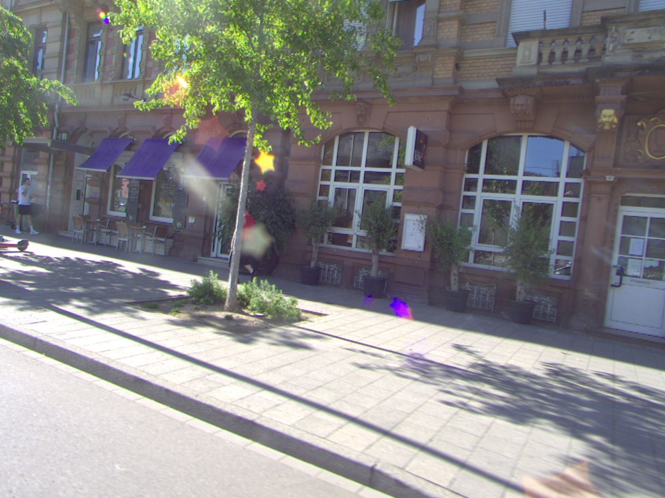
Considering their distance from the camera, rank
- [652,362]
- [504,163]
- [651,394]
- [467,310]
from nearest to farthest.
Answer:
[651,394], [652,362], [467,310], [504,163]

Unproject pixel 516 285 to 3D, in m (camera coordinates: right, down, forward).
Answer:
(3.80, 0.73, 10.43)

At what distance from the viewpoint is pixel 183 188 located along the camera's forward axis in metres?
14.9

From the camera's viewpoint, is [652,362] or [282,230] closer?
[652,362]

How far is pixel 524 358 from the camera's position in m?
6.91

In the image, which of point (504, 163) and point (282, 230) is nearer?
point (282, 230)

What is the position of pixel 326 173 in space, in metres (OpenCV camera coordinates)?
(-0.16, -1.91, 13.12)

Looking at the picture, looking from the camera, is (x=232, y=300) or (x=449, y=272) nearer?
(x=232, y=300)

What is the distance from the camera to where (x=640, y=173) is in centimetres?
918

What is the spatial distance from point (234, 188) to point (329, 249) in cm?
274

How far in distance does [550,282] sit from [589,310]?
2.73ft

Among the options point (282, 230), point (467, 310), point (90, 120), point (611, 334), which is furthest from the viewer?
point (90, 120)

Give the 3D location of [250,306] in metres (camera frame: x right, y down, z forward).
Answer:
(-1.38, 0.92, 8.25)

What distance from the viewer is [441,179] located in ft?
36.1

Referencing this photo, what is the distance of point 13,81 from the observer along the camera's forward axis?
12382mm

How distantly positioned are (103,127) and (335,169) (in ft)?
30.8

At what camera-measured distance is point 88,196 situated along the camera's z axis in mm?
18537

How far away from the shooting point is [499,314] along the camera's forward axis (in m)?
10.6

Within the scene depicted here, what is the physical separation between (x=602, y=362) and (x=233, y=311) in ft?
18.1

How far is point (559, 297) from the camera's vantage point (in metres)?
10.1

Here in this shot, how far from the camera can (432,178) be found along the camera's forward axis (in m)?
11.0

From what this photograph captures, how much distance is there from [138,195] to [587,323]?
43.0 ft

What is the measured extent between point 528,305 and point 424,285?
219 cm
